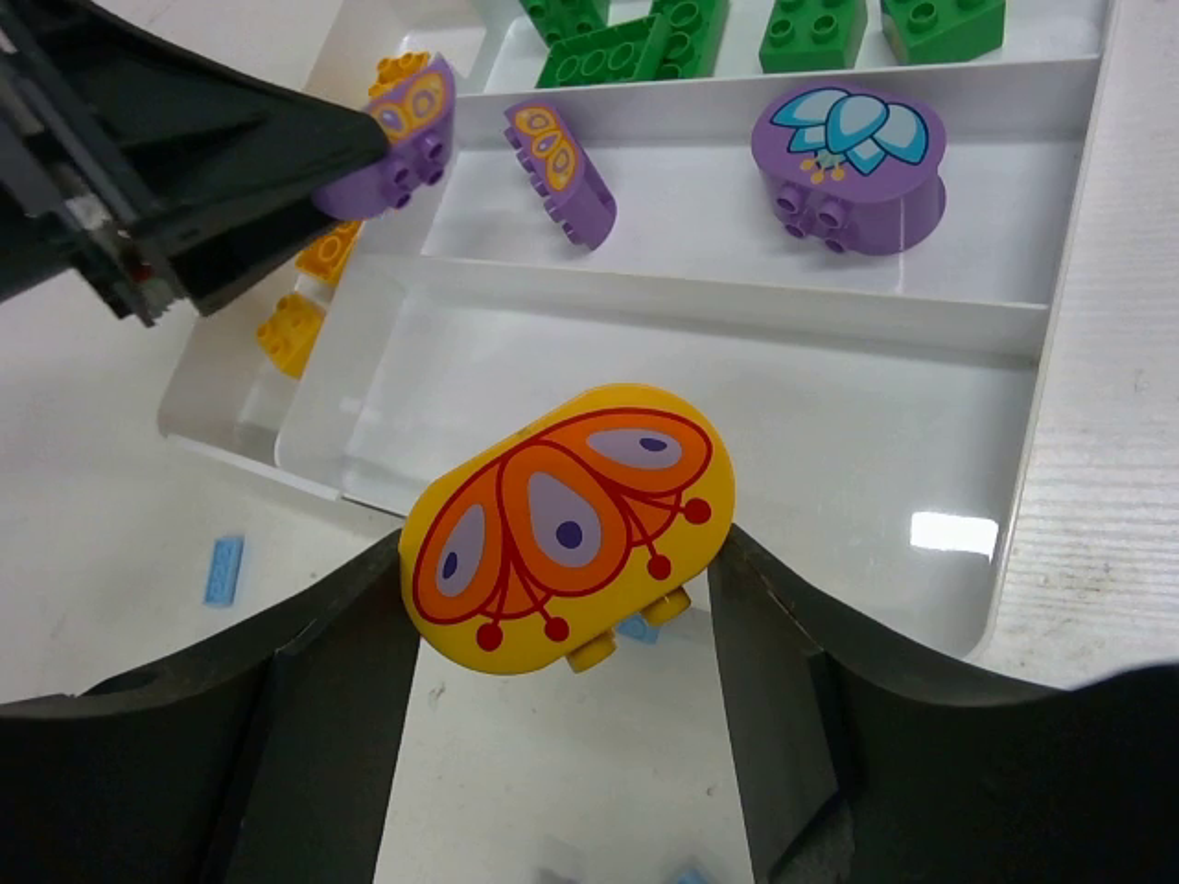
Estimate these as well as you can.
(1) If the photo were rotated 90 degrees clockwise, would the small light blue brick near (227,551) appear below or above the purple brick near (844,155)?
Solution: above
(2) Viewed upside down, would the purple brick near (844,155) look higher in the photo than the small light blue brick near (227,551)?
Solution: no
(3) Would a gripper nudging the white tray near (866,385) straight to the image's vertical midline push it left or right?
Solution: left
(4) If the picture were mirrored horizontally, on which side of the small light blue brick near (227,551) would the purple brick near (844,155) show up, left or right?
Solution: left
